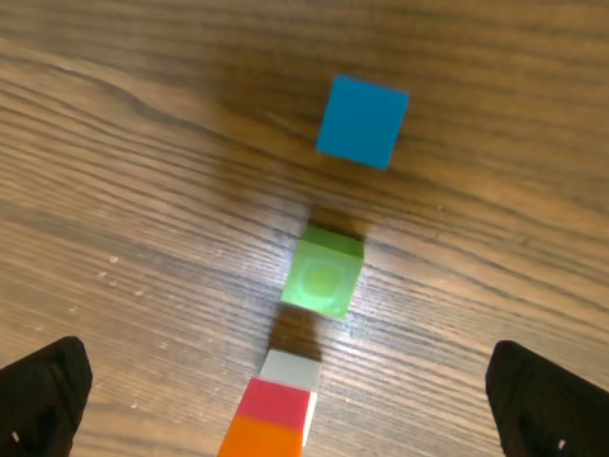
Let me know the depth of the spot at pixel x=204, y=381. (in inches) 8.1 inches
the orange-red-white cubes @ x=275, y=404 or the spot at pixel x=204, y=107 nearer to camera The orange-red-white cubes @ x=275, y=404
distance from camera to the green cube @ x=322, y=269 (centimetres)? 15.6 centimetres
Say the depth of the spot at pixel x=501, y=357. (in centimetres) 9.1 centimetres
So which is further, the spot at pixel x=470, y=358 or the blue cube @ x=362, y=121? The spot at pixel x=470, y=358
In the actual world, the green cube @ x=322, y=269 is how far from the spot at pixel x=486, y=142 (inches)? 3.4 inches
